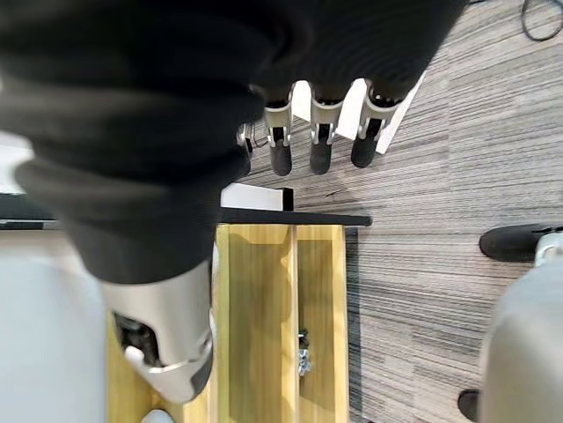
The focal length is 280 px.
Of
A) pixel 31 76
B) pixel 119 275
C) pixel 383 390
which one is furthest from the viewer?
pixel 383 390

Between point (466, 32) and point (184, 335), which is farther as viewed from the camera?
point (466, 32)

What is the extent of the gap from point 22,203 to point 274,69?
30.9 centimetres

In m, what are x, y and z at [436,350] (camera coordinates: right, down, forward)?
(0.369, 0.277, 0.614)

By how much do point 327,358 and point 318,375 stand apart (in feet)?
0.19

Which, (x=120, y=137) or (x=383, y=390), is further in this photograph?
(x=383, y=390)

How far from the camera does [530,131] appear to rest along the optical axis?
0.51 m

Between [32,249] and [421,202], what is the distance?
0.78 metres

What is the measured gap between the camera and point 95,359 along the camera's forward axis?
0.52m

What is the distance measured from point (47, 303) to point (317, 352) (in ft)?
1.97

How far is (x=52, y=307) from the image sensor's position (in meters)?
0.48

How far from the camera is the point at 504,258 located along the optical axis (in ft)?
1.70

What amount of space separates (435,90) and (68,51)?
76.2 cm

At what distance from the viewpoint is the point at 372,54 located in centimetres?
6.7

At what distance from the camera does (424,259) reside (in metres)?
0.64

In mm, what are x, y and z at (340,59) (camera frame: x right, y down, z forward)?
(17, -40, 68)

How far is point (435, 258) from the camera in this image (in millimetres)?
620

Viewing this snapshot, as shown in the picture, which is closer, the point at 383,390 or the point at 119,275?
the point at 119,275

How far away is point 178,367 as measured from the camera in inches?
3.10

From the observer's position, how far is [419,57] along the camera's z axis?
0.07m

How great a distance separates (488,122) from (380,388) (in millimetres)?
653

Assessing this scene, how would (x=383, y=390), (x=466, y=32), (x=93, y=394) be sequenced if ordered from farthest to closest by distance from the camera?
(x=383, y=390) → (x=466, y=32) → (x=93, y=394)

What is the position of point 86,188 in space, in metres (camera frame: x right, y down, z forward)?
(-0.031, -0.006, 0.047)
